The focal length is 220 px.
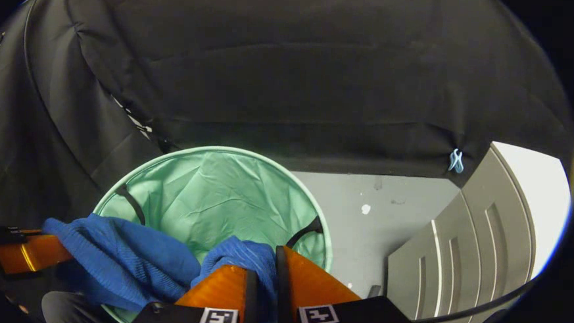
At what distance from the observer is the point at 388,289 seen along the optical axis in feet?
1.736

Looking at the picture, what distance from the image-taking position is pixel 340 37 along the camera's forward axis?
1.870 feet

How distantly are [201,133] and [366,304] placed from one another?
969 millimetres

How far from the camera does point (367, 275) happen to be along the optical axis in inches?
26.97

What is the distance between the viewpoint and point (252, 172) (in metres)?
0.380

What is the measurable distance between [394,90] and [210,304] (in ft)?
2.909

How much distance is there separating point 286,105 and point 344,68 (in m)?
0.279

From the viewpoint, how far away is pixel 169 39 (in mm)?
546

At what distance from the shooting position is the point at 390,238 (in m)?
0.800

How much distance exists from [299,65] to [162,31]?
52.0 cm

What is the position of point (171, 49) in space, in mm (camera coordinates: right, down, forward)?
(-403, -471, 580)

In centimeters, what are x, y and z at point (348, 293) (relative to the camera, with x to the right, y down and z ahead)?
(3.6, 7.8, 8.8)

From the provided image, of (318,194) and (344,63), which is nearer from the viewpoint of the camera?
(344,63)

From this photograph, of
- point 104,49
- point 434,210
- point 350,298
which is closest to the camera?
point 350,298

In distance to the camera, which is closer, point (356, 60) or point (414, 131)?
point (356, 60)

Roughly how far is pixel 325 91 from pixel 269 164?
1.719 feet

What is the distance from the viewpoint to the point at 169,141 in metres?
0.896

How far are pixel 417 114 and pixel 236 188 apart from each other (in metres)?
0.842

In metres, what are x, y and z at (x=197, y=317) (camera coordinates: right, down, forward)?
(-0.034, 0.074, 0.058)

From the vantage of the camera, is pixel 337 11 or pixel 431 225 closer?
pixel 431 225

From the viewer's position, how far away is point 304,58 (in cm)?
64.0

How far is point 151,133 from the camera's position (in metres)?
0.812

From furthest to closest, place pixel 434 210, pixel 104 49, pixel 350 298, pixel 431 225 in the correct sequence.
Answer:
pixel 434 210, pixel 104 49, pixel 431 225, pixel 350 298
